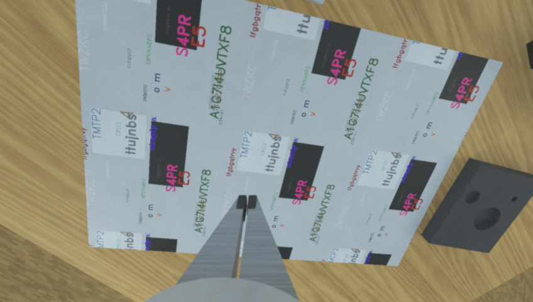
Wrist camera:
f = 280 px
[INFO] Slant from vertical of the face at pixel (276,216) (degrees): 90
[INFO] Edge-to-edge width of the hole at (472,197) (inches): 0.5
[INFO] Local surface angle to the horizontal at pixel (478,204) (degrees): 1
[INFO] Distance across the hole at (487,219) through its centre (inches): 1.0
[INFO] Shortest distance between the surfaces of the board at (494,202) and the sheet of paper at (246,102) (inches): 0.3
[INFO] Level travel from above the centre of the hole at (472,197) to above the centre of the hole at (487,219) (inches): 1.4
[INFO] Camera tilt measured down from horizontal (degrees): 64
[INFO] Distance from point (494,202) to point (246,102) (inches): 9.6
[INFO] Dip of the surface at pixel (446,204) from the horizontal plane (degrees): 90
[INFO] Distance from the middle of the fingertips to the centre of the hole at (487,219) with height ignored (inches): 9.4
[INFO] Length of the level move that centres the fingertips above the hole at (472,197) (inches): 8.2
